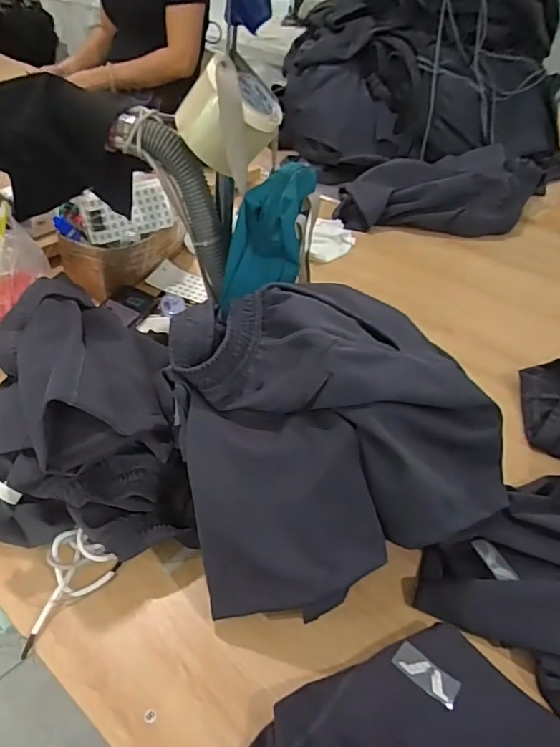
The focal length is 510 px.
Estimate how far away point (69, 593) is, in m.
0.51
